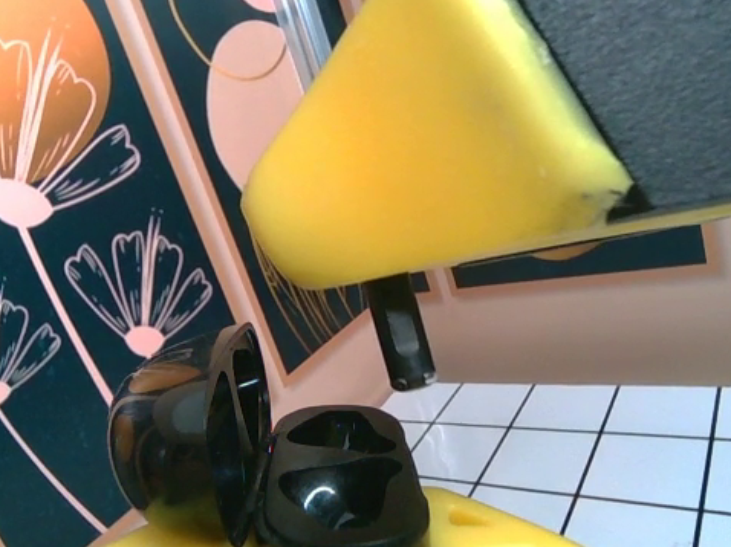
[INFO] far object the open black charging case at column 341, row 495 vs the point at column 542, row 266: point at column 542, row 266
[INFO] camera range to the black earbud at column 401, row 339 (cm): 8
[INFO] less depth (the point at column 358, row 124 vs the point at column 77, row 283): point at column 358, row 124
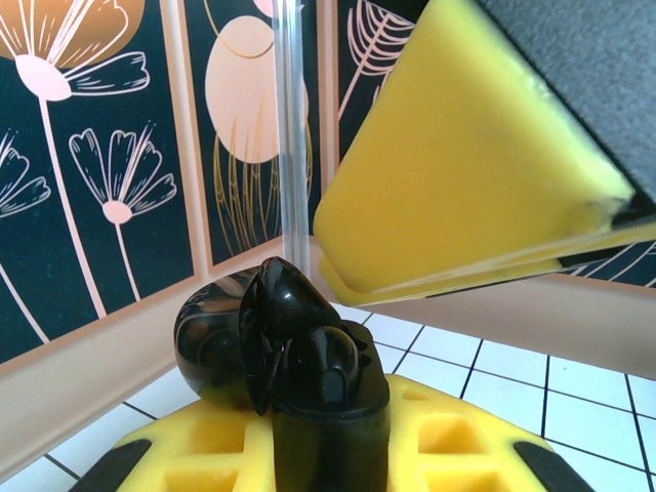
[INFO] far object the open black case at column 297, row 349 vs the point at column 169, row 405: point at column 169, row 405
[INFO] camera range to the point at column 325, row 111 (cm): 79
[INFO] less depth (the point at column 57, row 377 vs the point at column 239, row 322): point at column 239, row 322
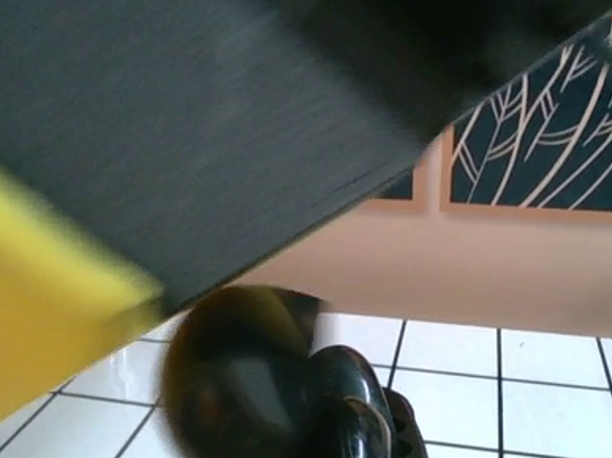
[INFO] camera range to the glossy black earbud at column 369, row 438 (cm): 7
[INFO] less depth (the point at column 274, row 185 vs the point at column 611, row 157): point at column 274, row 185
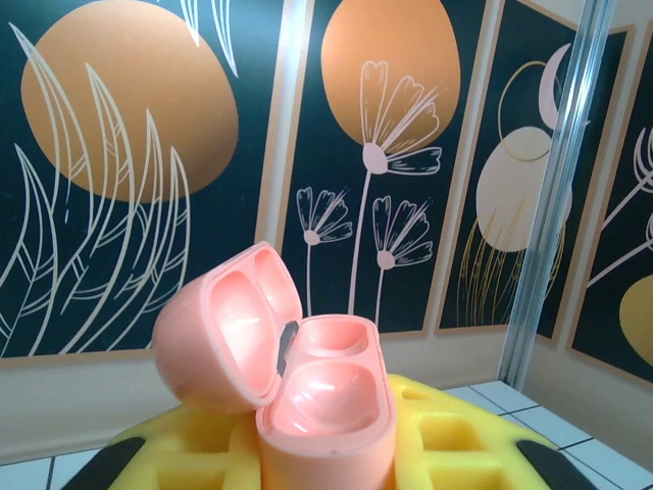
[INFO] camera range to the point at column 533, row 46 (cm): 74
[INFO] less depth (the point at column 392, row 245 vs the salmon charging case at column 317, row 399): salmon charging case at column 317, row 399
